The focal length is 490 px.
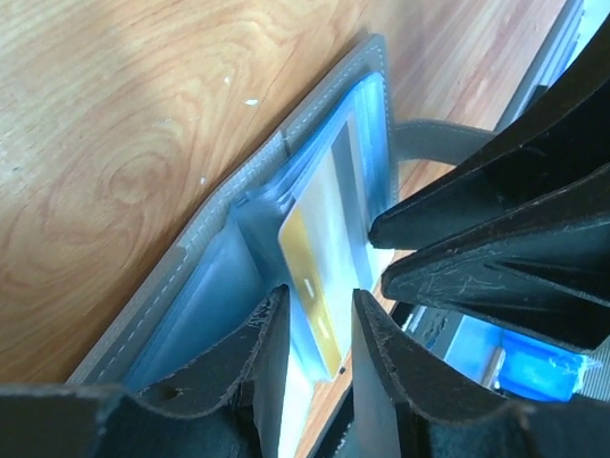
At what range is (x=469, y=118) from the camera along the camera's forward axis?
0.29 m

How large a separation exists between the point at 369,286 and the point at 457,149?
6.9 centimetres

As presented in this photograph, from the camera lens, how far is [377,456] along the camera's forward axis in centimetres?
7.8

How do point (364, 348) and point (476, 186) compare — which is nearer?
point (364, 348)

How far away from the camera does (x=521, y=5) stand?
1.085ft

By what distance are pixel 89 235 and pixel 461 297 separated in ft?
0.40

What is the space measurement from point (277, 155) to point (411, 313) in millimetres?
197

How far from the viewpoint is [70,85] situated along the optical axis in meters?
0.09

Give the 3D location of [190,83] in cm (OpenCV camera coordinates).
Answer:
(-2.5, -3.2, 10.9)

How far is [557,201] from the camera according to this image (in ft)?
0.47

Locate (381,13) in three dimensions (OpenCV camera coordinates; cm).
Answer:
(2.7, -7.5, 17.1)

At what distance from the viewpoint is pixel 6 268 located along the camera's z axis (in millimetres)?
86

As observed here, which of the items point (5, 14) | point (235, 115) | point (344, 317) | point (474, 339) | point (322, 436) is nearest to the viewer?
point (5, 14)

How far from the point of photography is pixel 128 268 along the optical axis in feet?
0.35

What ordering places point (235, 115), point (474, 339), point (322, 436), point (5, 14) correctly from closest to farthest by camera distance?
point (5, 14)
point (235, 115)
point (322, 436)
point (474, 339)

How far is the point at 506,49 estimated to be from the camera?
0.32 meters

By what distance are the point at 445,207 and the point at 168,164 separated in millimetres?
111

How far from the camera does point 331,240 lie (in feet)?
0.53

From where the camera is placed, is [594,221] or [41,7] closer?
[41,7]

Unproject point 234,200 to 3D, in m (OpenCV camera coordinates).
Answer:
(-0.018, -0.007, 0.127)

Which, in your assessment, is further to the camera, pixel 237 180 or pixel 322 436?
pixel 322 436

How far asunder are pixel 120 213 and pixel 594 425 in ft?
0.30

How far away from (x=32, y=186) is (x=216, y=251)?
0.159 feet
